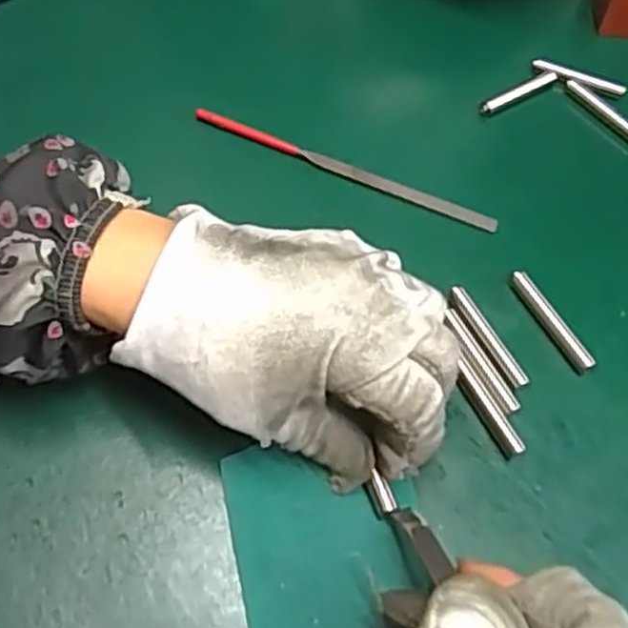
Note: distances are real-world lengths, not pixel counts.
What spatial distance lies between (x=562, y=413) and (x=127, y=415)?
0.552 ft

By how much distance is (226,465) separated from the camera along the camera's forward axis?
0.292 metres

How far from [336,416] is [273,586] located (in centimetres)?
5.9

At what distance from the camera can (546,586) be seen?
8.60 inches

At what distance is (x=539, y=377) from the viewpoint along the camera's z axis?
31.8 cm

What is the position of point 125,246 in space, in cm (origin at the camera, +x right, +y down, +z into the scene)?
(-6.5, -2.4, 25.6)

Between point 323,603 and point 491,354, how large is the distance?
0.113 metres

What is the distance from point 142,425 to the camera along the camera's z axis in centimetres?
30.0

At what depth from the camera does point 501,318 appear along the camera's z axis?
334 mm

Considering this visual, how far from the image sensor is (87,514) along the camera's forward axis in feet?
0.927

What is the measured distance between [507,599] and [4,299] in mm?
174

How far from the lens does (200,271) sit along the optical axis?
0.821ft

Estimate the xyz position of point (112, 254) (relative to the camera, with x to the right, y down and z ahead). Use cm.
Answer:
(-6.8, -2.1, 25.2)

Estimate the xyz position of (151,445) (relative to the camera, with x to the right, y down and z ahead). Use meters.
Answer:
(-0.062, 0.047, 0.296)

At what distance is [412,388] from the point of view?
25.3 cm

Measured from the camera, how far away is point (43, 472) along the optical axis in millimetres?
288

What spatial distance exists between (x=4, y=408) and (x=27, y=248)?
81 millimetres
